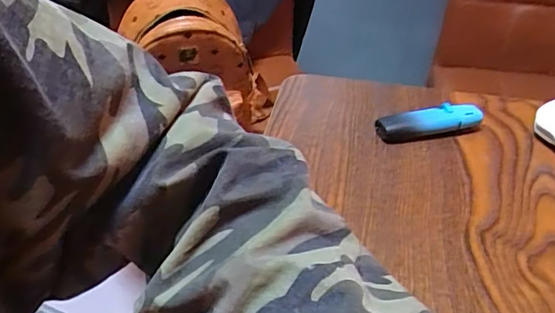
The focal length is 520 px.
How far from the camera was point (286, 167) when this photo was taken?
10.37 inches

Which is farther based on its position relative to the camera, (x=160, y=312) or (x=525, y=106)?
(x=525, y=106)

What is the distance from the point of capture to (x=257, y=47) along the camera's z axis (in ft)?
3.84

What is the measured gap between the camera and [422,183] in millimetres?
352

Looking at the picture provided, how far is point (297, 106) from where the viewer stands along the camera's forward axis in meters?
0.43

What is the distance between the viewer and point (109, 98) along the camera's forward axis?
23.9 centimetres

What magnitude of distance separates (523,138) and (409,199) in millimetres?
135

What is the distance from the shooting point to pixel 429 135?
0.40 m

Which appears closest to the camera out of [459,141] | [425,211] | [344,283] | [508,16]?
[344,283]

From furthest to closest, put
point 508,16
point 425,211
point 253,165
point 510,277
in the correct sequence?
point 508,16 > point 425,211 > point 510,277 > point 253,165

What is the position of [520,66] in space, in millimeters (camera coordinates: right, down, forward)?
(553, -205, 1179)

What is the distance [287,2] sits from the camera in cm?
112.0

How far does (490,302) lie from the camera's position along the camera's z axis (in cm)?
27.3

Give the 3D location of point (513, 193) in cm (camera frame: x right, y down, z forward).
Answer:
(15.8, 2.5, 34.7)

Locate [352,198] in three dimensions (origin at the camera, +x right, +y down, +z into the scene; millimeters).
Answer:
(49, 28, 338)

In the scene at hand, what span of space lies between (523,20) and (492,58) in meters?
0.10

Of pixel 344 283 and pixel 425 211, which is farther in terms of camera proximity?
pixel 425 211

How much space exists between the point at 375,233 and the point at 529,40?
3.274 ft

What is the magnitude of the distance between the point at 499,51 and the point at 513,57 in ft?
0.13

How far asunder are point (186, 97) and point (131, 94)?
0.03 meters

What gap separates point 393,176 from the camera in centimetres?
35.6

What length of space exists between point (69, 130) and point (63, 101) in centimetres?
1.3

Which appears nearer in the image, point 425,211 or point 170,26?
point 425,211
